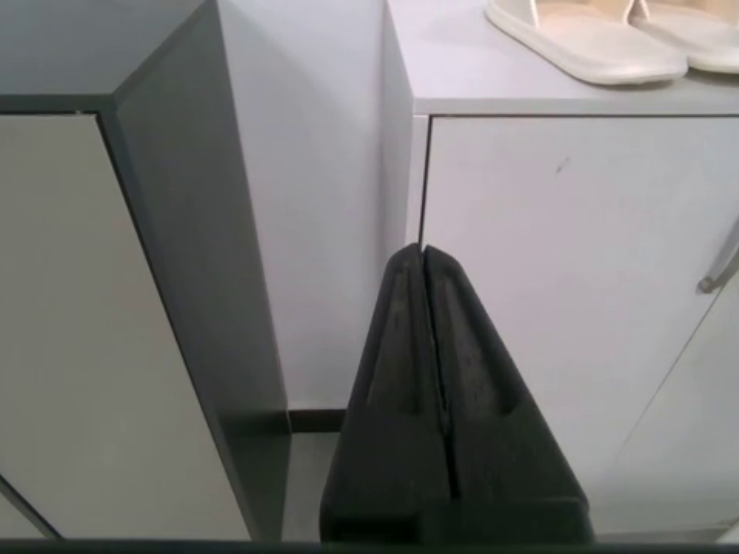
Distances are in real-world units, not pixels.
A straight line from the point at (288, 480) to the point at (31, 156) would be sixty-one centimetres long.
From where the picture was taken, the point at (107, 180) is about twenty-four centimetres away.
Relative to the camera, the point at (596, 237) sits at a depth of twenty-seven centimetres.
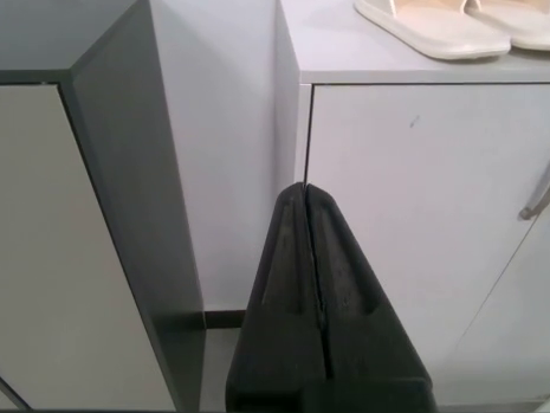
A straight line from the point at (495, 259) to the point at (215, 110) would be thirty-three centimetres long.
From where the picture was taken, the point at (495, 259) is about thirty-four centimetres away.
Relative to the camera, the point at (21, 392) sits at a depth of forty-eight centimetres.
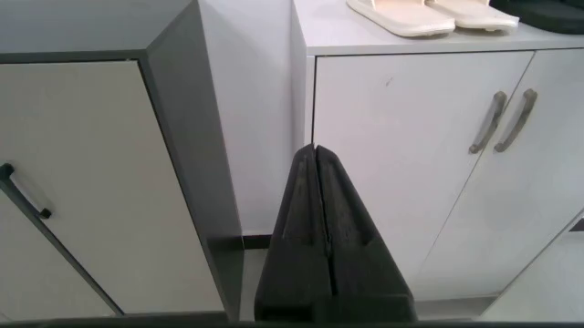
A straight line from the point at (443, 214) to the point at (365, 159) would be seventeen centimetres long.
From where the picture was taken, the point at (203, 264) is about forty-six centimetres away.
Relative to the camera, the point at (534, 186) sits at a depth of thirty-seven centimetres.
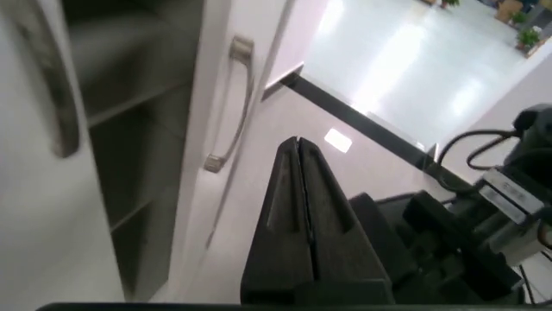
A straight line from the point at (502, 172) to the point at (427, 212) would be seven centimetres long.
From where the picture was taken, the point at (461, 212) is about twenty-eight centimetres away.
Relative to the camera, the point at (427, 212) sits at a depth of twenty-six centimetres.
